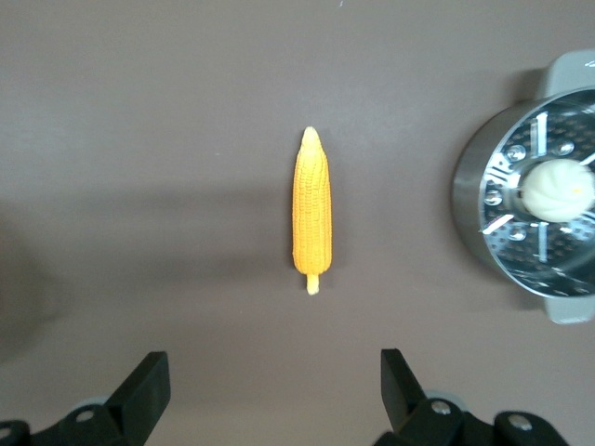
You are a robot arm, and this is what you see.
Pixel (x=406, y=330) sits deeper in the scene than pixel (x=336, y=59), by 64mm.
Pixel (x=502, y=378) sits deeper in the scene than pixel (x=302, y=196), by 88mm.
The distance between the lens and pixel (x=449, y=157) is 441mm.
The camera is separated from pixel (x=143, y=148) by 438mm.
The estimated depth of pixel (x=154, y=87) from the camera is 425mm.
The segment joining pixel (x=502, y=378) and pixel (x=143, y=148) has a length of 570mm.
